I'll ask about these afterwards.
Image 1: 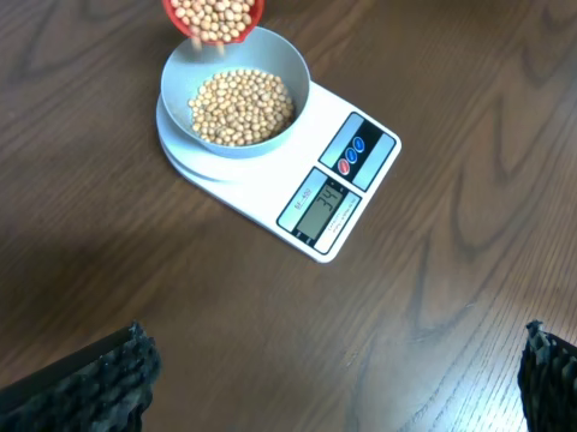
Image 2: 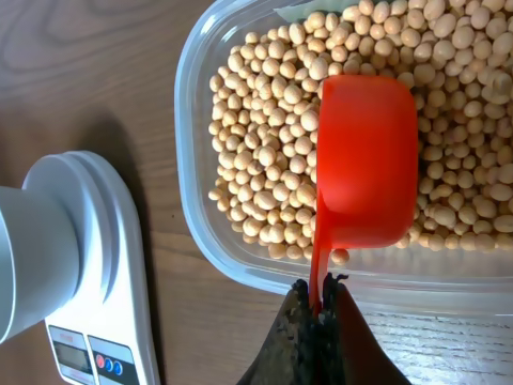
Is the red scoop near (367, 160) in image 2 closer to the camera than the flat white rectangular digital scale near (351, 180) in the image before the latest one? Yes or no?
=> Yes.
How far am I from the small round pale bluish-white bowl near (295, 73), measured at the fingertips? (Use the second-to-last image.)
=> 30.0 cm.
